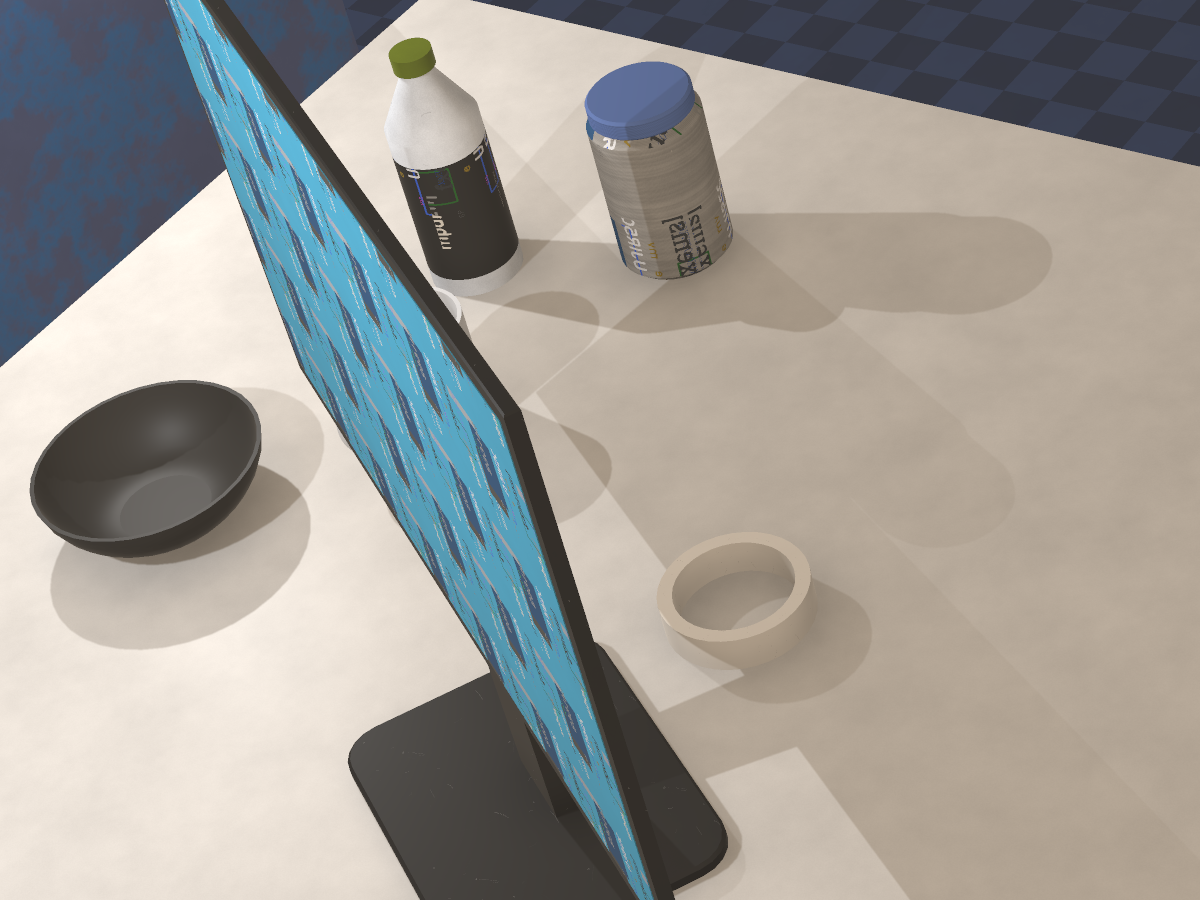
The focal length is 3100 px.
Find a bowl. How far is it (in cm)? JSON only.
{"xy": [148, 468], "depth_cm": 212.1}
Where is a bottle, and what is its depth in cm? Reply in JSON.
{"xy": [449, 176], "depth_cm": 213.2}
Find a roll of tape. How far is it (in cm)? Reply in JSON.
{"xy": [749, 638], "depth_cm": 183.9}
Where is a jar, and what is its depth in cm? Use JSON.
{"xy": [658, 170], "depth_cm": 209.3}
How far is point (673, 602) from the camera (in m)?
1.882
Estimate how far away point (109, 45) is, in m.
2.433
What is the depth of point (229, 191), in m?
2.369
